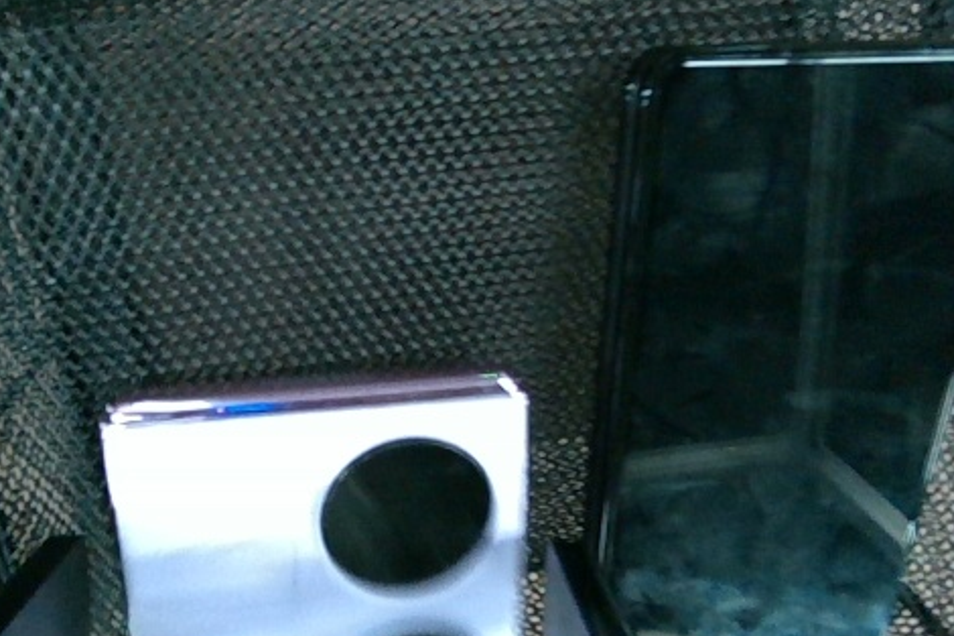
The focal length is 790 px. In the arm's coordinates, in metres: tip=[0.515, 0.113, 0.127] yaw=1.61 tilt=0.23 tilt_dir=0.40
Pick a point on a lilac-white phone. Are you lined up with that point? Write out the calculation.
Lilac-white phone: at (315, 565)
Spot straight below the gripper: (324, 561)
Offset right in the image ≈ -0.002 m
Offset up in the image ≈ 0.005 m
Image right, in the arm's axes = (cos(yaw), sin(yaw)) = (cos(1.61), sin(1.61)) = (-0.039, 0.999)
Image up, in the arm's axes = (-sin(yaw), cos(yaw)) = (-0.999, -0.039)
Move = offset right * image right + offset up * image up = -0.002 * (-0.039, 0.999) + 0.005 * (-0.999, -0.039) = (-0.005, -0.002) m
Goal = tip + move = (0.515, 0.113) + (-0.005, -0.002) = (0.510, 0.111) m
Distance to move = sqrt((-0.005)^2 + (-0.002)^2) = 0.005 m
Lined up (within 0.02 m)? 0.005 < 0.02, so yes
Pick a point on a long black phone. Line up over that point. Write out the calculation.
Long black phone: at (798, 374)
Spot straight below the gripper: (324, 561)
Offset right in the image ≈ 0.092 m
Offset up in the image ≈ 0.041 m
Image right, in the arm's axes = (cos(yaw), sin(yaw)) = (cos(1.61), sin(1.61)) = (-0.039, 0.999)
Image up, in the arm's axes = (-sin(yaw), cos(yaw)) = (-0.999, -0.039)
Move = offset right * image right + offset up * image up = 0.092 * (-0.039, 0.999) + 0.041 * (-0.999, -0.039) = (-0.045, 0.090) m
Goal = tip + move = (0.515, 0.113) + (-0.045, 0.090) = (0.470, 0.203) m
Distance to move = sqrt((-0.045)^2 + 0.090^2) = 0.101 m
Already lined up (within 0.02 m)? 0.101 >= 0.02, so no
